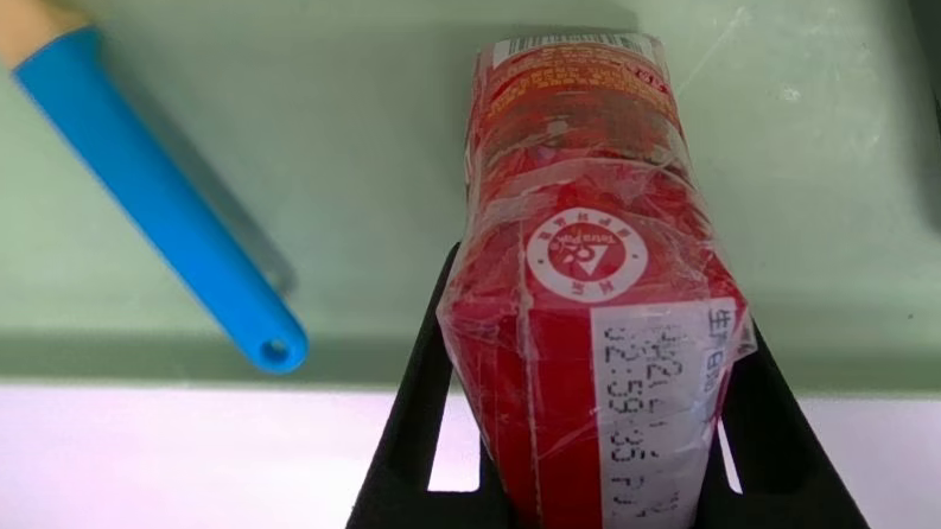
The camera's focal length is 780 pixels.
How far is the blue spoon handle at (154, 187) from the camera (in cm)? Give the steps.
Physical size ≈ 7.9 cm
Opposite edges: (48, 45), (291, 369)
Size in the image = sqrt((291 - 48)^2 + (369 - 45)^2) = 405 px
Depth = focal length * physical size / size in the image = 780 * 7.9 / 405 = 15.2 cm
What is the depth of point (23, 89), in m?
0.158
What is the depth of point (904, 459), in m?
0.213
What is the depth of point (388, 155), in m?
0.165
